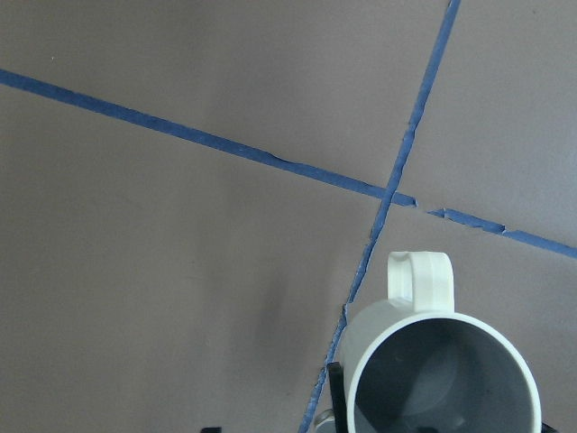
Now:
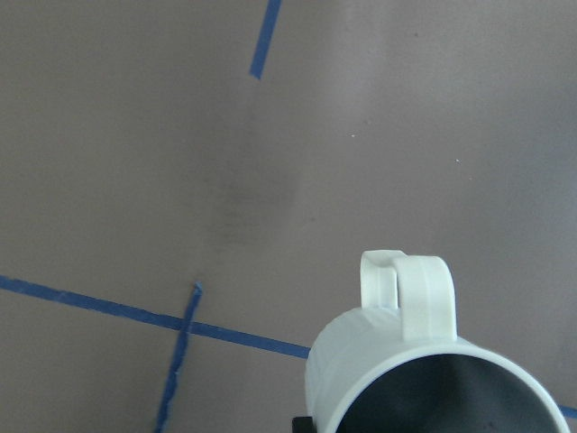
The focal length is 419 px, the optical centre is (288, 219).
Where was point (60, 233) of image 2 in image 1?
out of view
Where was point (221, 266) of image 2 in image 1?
out of view
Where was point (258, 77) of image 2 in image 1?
out of view
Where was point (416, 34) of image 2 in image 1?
out of view
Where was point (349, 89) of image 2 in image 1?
out of view
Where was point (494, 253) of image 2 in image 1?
out of view
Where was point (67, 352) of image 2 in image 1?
out of view
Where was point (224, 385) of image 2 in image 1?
out of view
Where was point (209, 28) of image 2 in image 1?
out of view
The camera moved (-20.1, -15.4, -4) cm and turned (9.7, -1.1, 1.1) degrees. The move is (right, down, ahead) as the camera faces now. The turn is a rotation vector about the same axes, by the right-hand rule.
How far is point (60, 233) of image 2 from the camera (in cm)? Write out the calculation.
Match in image 1: out of view, so can't triangulate
Depth by eye ~ 31.7 cm
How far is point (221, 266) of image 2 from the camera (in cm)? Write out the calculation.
Match in image 1: out of view, so can't triangulate
Depth by eye ~ 33.7 cm
